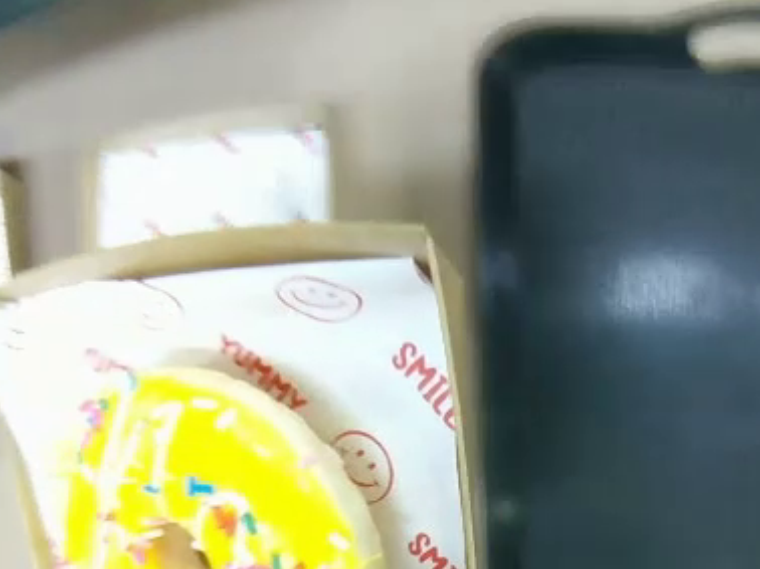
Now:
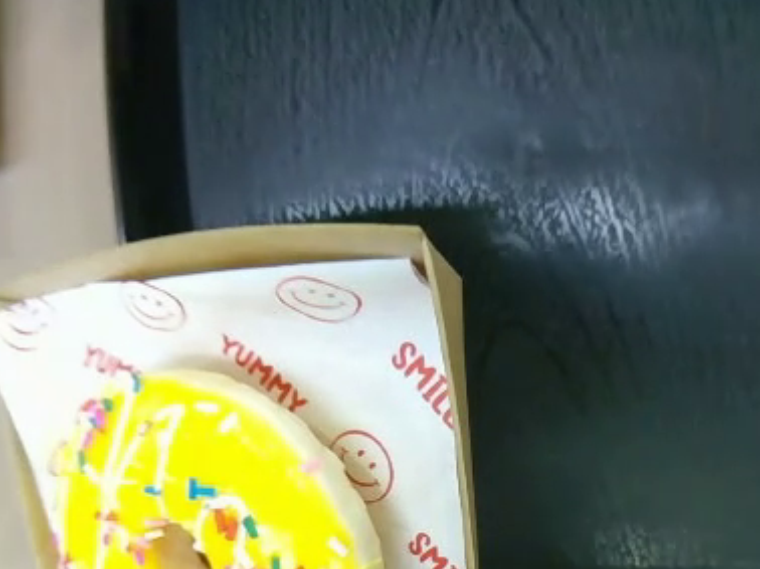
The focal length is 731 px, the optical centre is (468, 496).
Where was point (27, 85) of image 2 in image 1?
hidden
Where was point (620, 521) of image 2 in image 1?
out of view
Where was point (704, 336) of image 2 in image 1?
out of view
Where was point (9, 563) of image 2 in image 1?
out of view
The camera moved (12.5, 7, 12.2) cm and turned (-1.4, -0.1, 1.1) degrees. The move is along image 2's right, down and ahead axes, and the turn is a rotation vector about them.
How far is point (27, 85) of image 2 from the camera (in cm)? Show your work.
In image 1: hidden, so can't triangulate
Depth by eye ≈ 23.1 cm
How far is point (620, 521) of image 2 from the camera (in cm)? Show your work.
In image 1: out of view, so can't triangulate
Depth by eye ≈ 28.3 cm
